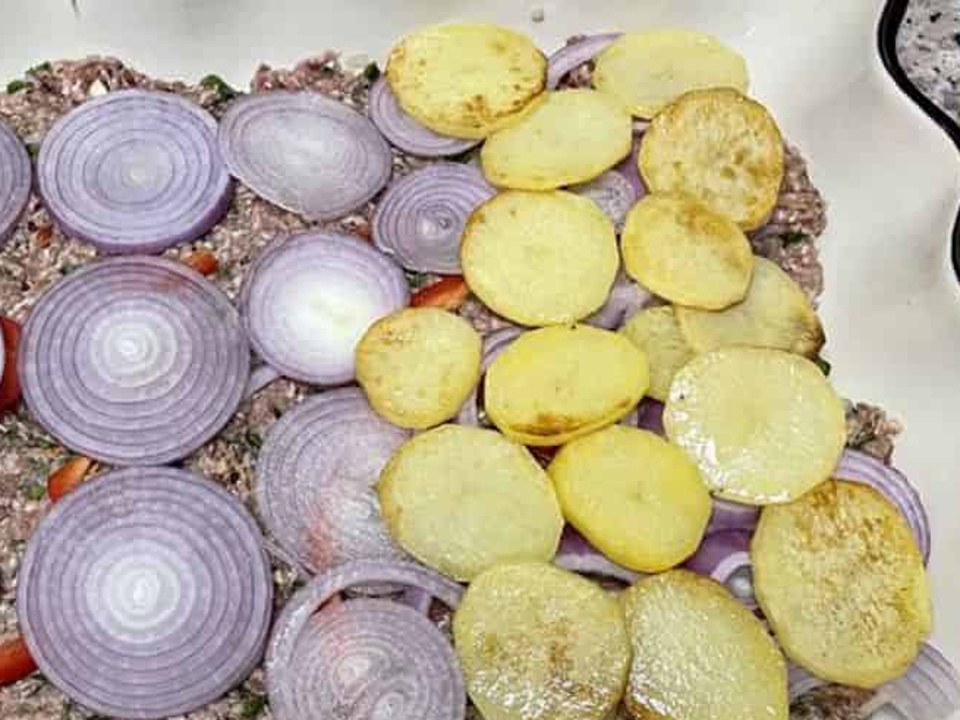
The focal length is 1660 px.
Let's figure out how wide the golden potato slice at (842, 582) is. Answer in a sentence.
A grasp on the golden potato slice at (842, 582) requires a jaw opening of about 2.2 in.
